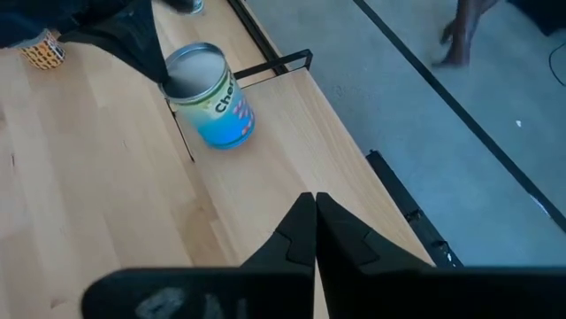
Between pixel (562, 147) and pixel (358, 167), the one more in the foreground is pixel (358, 167).
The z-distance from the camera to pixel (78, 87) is 53.7 cm.
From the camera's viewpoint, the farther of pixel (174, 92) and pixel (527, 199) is pixel (527, 199).
